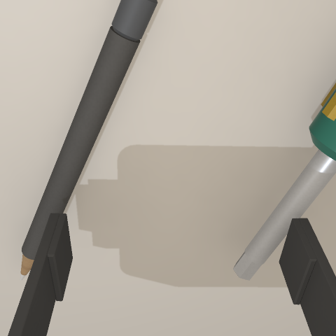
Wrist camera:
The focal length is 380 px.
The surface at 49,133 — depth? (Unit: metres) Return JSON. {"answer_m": 0.126}
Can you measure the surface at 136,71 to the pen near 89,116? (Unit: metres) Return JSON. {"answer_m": 0.020}
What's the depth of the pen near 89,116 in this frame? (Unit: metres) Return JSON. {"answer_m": 0.113}
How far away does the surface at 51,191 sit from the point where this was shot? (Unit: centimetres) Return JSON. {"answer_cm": 12.9}
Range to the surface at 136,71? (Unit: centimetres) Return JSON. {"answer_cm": 11.6}
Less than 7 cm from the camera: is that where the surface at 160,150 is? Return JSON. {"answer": false}
